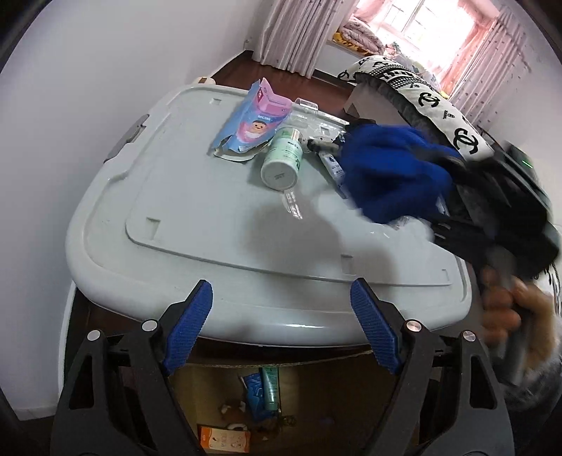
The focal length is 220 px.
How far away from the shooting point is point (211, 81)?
2.148 feet

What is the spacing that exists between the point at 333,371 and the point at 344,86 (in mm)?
2362

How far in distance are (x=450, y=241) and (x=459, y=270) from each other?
0.821 feet

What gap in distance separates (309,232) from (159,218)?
0.561ft

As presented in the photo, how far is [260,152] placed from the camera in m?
0.303

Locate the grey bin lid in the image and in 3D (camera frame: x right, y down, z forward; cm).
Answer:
[211,218], at (-7.7, -1.1, 22.3)

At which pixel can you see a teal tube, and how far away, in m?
(270, 386), 0.405 m

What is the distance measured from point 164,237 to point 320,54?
2.196 meters

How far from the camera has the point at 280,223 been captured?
0.250 metres

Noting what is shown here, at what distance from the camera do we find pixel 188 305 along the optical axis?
8.5cm

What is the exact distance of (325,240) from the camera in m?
0.257

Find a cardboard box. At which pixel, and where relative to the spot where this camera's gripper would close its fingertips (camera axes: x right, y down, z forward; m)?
[316,403], offset (0.085, 0.414, 0.281)

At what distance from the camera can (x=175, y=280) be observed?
0.576 feet

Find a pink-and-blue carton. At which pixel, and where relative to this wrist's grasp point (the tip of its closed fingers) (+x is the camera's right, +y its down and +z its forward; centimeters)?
(253, 119), offset (-4.6, -20.4, 17.4)

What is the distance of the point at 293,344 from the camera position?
0.606 feet

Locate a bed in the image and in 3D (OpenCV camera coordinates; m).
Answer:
(439, 102), at (0.590, -0.477, 0.548)

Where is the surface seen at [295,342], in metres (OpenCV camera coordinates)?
(0.011, 0.109, 0.184)

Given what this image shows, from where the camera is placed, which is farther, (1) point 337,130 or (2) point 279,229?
(1) point 337,130

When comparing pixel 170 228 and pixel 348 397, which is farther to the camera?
pixel 348 397

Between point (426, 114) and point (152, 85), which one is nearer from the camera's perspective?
point (152, 85)

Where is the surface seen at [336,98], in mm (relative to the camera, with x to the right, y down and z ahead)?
(474, -1158, 1627)

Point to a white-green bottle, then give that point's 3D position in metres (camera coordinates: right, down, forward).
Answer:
[283, 161], at (0.000, -0.081, 0.255)

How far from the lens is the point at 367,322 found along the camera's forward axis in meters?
0.088
